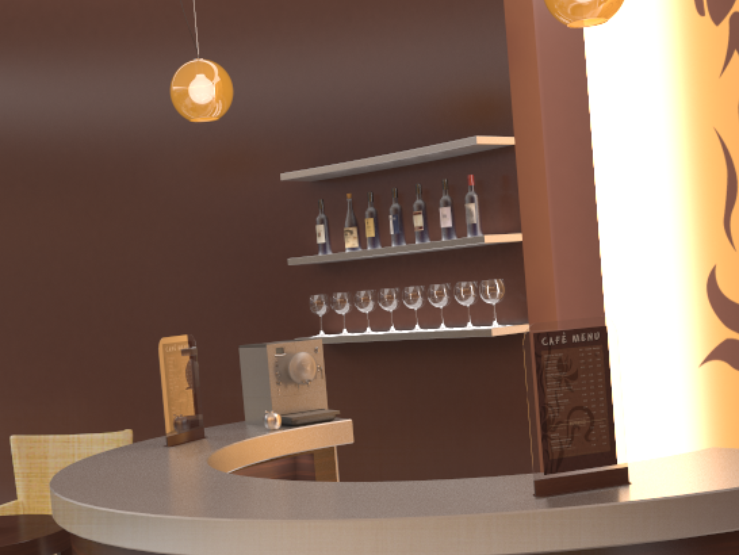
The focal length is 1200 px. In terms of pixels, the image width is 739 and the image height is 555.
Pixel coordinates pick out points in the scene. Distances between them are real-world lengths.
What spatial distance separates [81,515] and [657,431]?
11.5ft

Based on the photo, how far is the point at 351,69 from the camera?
6326 millimetres

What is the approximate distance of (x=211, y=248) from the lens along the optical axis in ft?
22.7

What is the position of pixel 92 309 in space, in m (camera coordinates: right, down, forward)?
(-1.69, 0.19, 7.28)

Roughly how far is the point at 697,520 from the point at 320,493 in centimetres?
98

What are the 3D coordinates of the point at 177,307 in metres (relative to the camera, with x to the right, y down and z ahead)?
(-1.13, 0.18, 7.03)

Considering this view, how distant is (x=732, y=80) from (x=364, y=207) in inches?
75.7

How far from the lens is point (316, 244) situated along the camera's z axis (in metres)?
6.52

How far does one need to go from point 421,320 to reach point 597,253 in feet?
4.46

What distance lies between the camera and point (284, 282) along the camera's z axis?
6.66 meters

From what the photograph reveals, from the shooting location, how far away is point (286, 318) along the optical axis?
6660 millimetres

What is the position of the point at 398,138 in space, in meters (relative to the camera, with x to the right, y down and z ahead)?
(0.15, -0.70, 6.14)

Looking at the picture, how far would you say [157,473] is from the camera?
12.5ft

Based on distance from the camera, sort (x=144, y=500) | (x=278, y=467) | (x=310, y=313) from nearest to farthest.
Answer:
(x=144, y=500), (x=278, y=467), (x=310, y=313)

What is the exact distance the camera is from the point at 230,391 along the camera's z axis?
688cm

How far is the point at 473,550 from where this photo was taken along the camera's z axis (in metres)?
2.70

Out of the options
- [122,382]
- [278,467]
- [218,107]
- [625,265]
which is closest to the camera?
[278,467]

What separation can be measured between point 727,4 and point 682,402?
186 cm

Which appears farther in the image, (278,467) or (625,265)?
(625,265)

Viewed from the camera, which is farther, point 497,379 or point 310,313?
point 310,313

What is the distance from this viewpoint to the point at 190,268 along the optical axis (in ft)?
22.9

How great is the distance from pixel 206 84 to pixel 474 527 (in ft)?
11.1

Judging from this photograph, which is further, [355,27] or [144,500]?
[355,27]
